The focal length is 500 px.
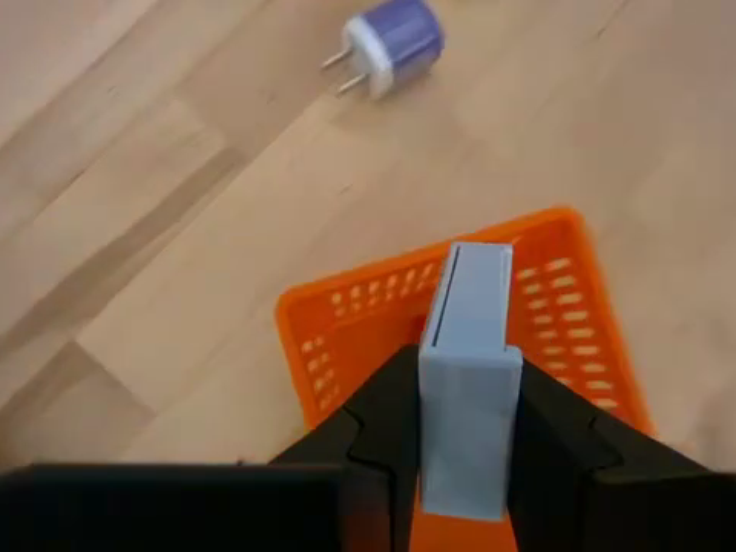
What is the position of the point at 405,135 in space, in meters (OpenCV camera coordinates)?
(0.018, -0.065, 0.231)

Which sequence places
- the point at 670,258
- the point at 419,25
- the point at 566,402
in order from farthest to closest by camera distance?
the point at 670,258 → the point at 419,25 → the point at 566,402

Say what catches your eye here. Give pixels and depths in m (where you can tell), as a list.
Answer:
- orange tray (325, 330)
- flat grey-white block (466, 368): 0.077 m

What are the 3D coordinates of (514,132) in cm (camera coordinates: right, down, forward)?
(7.1, -6.9, 23.5)

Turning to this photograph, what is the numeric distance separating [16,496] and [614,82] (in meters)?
0.277

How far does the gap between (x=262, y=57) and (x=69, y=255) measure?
0.120m

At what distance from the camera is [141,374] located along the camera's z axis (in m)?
0.213

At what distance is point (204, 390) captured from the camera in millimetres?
215

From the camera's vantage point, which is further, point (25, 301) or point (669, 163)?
point (669, 163)

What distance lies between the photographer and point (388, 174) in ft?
0.751

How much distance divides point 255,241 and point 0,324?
0.106m

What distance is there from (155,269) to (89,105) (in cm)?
7.7

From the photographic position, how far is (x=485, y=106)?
235mm

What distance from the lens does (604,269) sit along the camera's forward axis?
0.758 feet

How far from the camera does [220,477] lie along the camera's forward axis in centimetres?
3.6

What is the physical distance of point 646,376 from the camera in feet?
0.746

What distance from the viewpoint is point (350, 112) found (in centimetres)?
23.1

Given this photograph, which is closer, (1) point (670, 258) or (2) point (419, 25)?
(2) point (419, 25)
